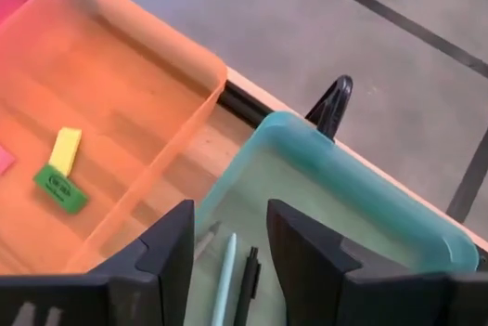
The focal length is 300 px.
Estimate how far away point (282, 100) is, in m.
1.303
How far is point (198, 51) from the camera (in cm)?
26.4
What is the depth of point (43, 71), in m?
0.317
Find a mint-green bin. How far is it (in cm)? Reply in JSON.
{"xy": [289, 167], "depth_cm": 29.9}
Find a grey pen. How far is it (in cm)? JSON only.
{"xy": [205, 240], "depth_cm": 27.4}
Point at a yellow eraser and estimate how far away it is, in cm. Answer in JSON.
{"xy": [61, 161], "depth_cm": 28.1}
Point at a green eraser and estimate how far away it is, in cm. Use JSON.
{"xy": [50, 179], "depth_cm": 26.9}
